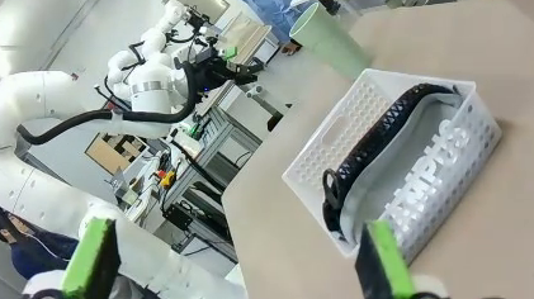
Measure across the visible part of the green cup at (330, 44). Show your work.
Real span ≈ 7.2 cm
Edges: (318, 57), (344, 31)
Span in pixels = √((344 − 318)² + (57 − 31)²) = 37 px
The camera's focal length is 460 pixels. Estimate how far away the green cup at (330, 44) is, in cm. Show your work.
Depth = focal length × real span / span in pixels = 460 × 7.2 / 37 = 89.5 cm
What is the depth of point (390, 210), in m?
0.405
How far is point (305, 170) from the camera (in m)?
0.675
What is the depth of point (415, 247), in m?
0.416
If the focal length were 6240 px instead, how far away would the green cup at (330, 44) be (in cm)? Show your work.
Depth = focal length × real span / span in pixels = 6240 × 7.2 / 37 = 1214.3 cm
